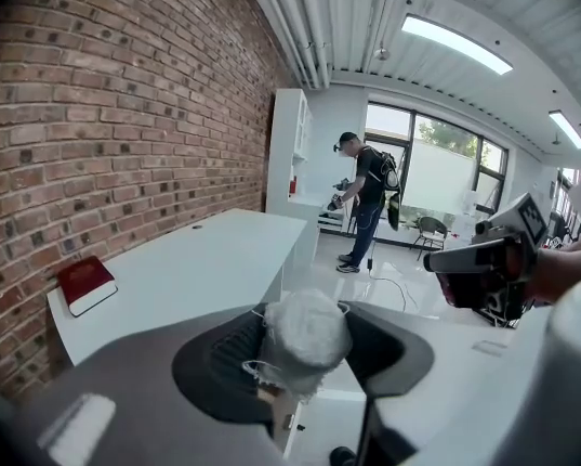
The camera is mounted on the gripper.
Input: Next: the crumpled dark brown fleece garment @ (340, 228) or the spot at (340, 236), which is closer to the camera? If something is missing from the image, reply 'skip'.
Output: skip
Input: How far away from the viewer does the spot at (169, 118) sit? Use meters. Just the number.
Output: 0.55
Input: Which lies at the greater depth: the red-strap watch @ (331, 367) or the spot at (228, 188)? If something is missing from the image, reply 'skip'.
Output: skip
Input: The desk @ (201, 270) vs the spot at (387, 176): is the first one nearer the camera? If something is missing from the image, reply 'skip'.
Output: Yes
